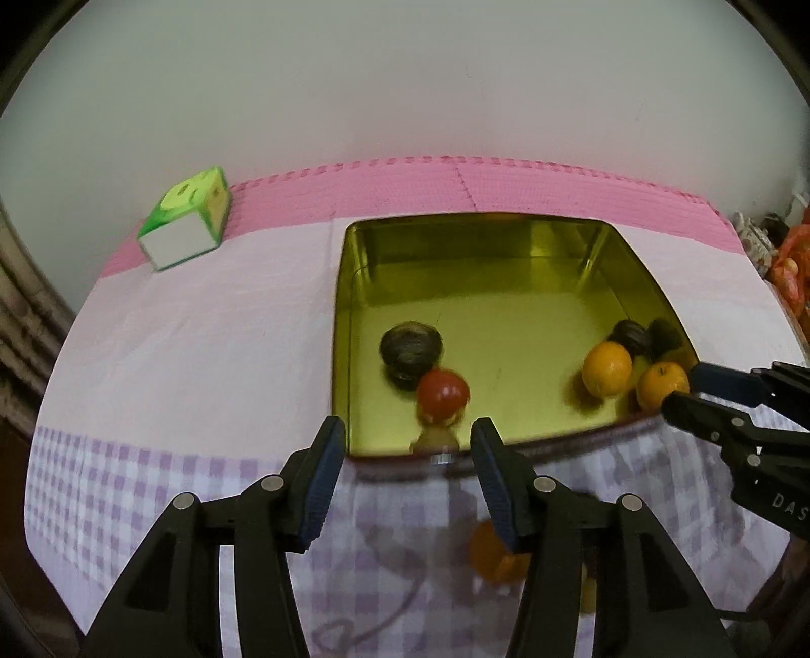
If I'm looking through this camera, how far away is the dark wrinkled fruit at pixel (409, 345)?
18.6 centimeters
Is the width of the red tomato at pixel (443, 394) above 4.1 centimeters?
nope
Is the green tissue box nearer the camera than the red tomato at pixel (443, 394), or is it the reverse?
the red tomato
